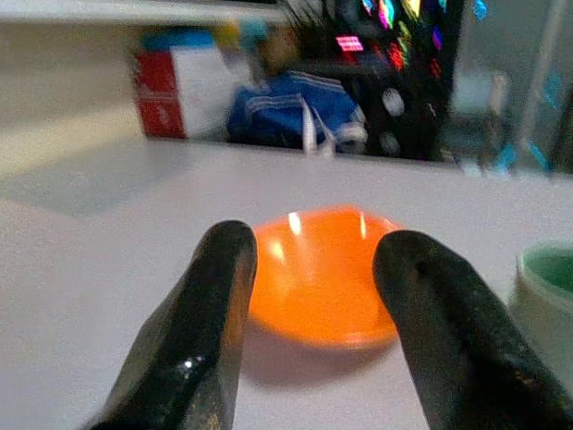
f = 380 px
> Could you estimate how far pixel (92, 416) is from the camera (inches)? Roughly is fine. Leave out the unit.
10
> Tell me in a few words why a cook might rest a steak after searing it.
So it keeps its juices
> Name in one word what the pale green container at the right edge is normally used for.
Holding
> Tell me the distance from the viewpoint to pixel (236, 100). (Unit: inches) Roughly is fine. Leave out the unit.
36
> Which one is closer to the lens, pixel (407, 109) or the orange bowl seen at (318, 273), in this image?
orange bowl seen at (318, 273)
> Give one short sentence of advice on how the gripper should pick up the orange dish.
Grip it gently by the rim and keep it level as you lift.
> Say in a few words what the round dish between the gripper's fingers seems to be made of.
Smooth, shiny plastic
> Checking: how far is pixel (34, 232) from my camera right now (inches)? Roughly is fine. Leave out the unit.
20
